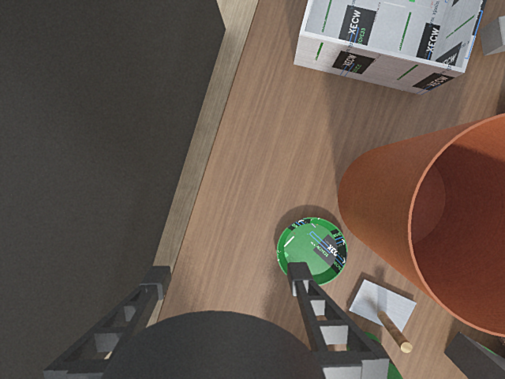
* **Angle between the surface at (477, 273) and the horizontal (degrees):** 90°
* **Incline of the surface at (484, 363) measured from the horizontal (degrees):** 90°
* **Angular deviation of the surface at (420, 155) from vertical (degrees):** 0°
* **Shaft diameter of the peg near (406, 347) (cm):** 1cm
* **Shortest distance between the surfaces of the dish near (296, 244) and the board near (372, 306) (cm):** 3cm
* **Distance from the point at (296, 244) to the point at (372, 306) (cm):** 12cm
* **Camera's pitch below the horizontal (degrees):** 85°
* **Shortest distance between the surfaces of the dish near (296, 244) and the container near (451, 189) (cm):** 1cm
